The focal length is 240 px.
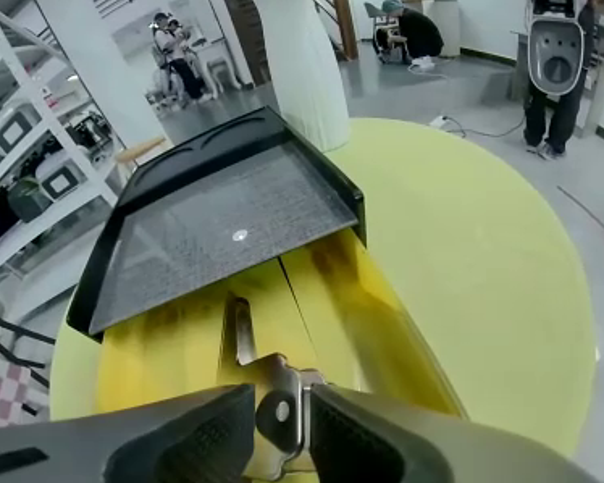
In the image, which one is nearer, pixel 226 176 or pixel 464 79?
pixel 226 176

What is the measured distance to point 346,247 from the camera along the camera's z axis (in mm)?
176

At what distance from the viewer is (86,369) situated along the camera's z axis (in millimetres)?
177

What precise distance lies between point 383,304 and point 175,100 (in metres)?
4.55

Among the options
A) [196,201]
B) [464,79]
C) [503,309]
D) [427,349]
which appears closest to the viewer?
[427,349]

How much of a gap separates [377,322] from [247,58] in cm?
377.3

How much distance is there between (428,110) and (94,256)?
8.238 feet

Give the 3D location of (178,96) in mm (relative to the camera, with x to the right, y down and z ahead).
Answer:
(-1949, -2405, 3403)

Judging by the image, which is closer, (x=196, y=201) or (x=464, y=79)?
(x=196, y=201)

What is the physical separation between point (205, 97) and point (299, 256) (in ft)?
14.36

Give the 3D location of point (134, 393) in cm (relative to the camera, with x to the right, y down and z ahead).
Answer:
(-12.6, 11.3, 13.8)

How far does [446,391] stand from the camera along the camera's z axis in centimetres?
8.7

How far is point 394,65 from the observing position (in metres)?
2.49

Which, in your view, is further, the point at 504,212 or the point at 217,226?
the point at 504,212

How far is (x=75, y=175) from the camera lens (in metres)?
1.17

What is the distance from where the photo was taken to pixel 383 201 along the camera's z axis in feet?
0.82

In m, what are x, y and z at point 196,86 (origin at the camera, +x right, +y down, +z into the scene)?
(-1.648, -2.536, 3.408)

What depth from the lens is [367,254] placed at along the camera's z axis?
141 millimetres

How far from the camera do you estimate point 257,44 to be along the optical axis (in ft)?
9.29

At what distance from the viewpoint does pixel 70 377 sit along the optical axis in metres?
0.17

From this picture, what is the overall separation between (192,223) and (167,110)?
4485mm

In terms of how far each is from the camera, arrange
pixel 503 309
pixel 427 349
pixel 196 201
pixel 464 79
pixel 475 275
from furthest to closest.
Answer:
pixel 464 79
pixel 196 201
pixel 475 275
pixel 503 309
pixel 427 349

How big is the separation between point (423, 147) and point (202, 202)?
286 millimetres
